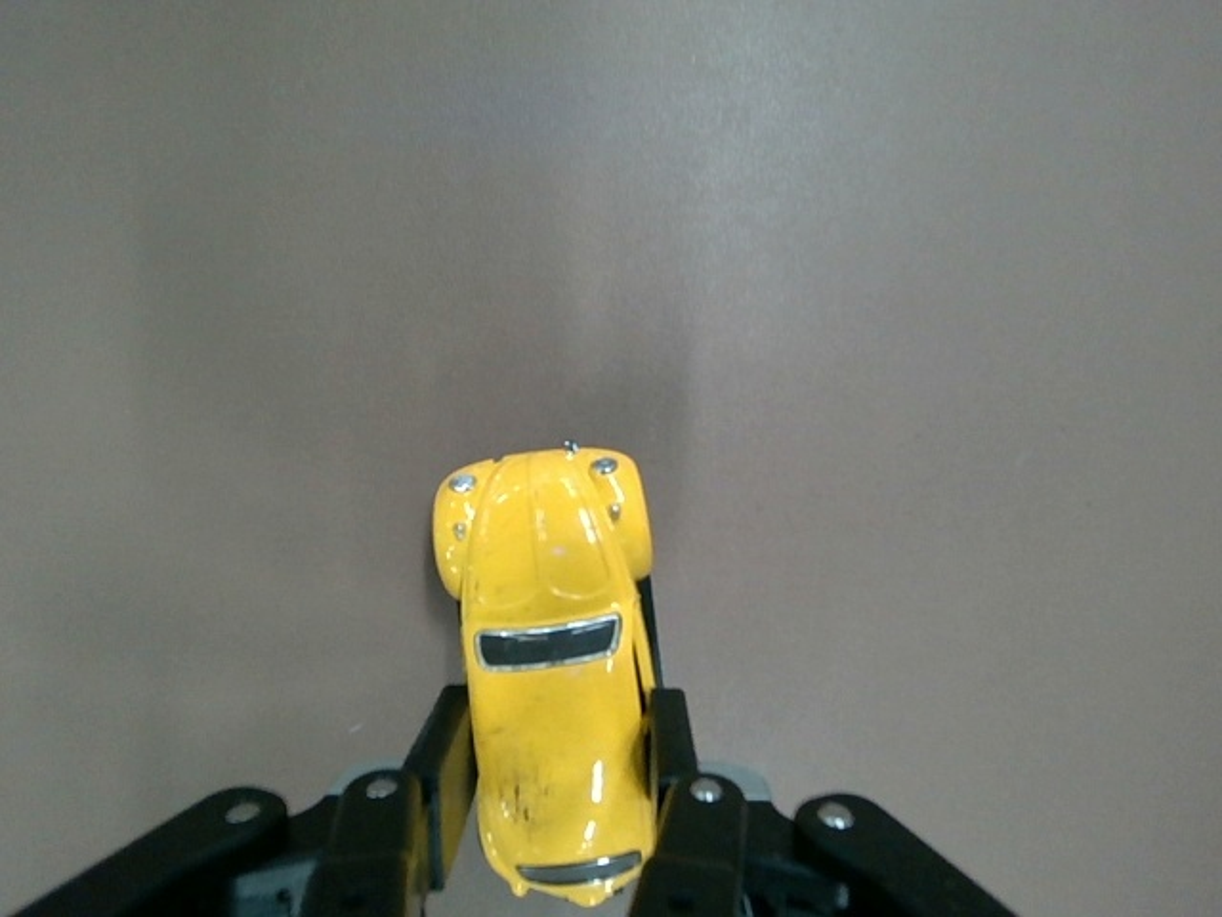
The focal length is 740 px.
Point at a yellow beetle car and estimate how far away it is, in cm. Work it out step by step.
Location: (541, 533)
Opposite edges: (468, 692), (653, 662)
Apparent size = sqrt((653 - 468)^2 + (692 - 662)^2) = 187 px
True size: about 3.8 cm
Distance from the camera = focal length * true size / apparent size = 740 * 3.8 / 187 = 15.0 cm
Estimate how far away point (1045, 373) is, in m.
0.196
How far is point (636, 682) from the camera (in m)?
0.149
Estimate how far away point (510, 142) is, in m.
0.186
